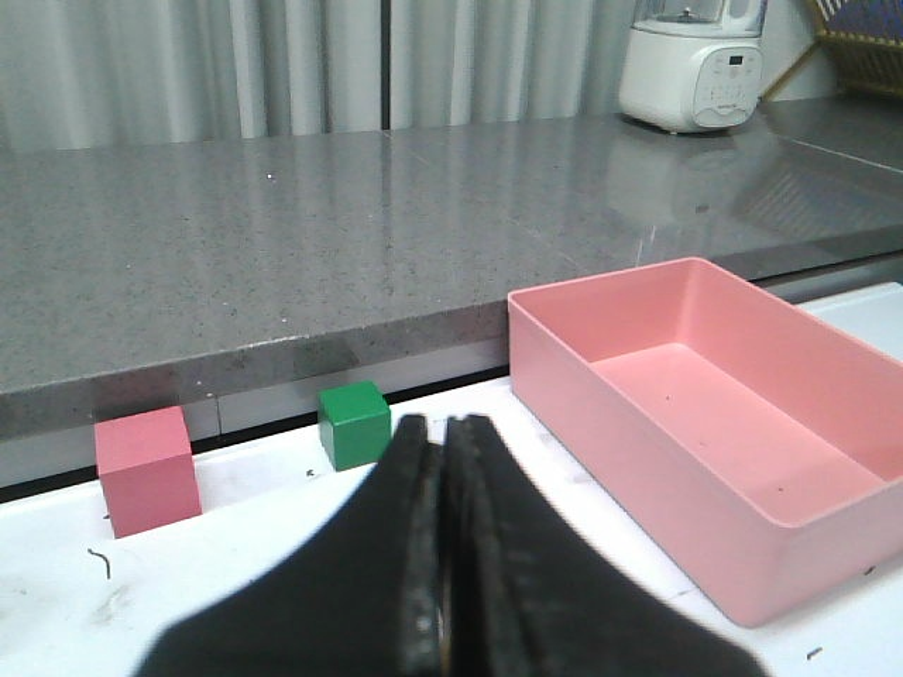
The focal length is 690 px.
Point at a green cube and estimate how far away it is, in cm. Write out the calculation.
Location: (353, 422)
Edge pixels: (345, 386), (364, 462)
Size in pixels = sqrt((364 - 345)^2 + (462 - 386)^2) = 78 px
Real size ≈ 6.5 cm
Depth = focal length * real size / size in pixels = 690 * 6.5 / 78 = 57.5 cm
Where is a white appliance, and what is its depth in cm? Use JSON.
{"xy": [697, 65], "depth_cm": 115.0}
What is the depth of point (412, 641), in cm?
5.9
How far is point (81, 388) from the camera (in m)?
0.502
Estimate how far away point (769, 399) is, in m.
0.672
